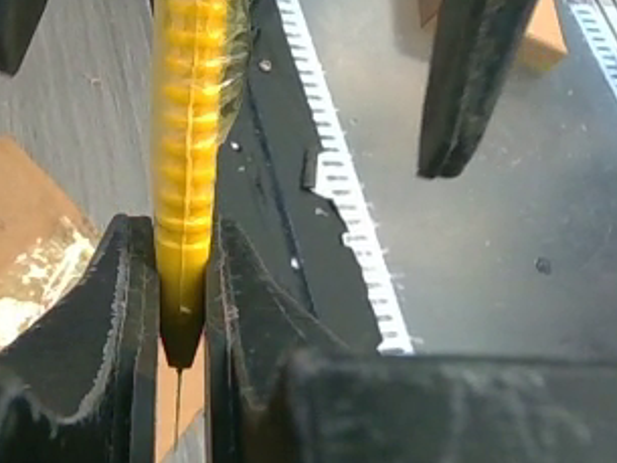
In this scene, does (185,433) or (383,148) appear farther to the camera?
(383,148)

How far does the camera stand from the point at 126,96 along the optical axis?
0.491 m

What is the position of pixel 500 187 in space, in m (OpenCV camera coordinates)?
(0.146, -0.036, 0.636)

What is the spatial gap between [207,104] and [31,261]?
0.237 m

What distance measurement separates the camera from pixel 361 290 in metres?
0.521

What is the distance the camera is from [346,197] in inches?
21.69

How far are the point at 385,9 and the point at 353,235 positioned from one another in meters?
0.228

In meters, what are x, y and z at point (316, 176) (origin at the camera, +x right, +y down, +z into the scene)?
(0.005, -0.037, 0.542)

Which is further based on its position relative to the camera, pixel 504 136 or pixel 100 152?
pixel 504 136

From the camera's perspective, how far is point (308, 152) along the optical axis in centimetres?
54.6

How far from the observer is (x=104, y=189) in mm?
456

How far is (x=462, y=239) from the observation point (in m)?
0.591

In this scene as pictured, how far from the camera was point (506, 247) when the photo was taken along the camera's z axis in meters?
0.609

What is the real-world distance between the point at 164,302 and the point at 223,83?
3.5 cm

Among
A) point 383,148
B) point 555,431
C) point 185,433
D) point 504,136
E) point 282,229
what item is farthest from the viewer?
point 504,136

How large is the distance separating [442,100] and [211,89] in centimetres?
3.4

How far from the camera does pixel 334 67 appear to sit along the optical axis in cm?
60.2

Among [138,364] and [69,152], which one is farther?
[69,152]

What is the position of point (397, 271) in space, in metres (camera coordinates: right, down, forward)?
(0.057, 0.026, 0.548)

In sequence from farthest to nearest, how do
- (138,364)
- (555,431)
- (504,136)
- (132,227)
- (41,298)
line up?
(504,136), (41,298), (132,227), (138,364), (555,431)

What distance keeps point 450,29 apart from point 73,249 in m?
0.246

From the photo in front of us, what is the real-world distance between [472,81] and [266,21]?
49.3cm

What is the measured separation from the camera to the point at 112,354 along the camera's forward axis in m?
0.083
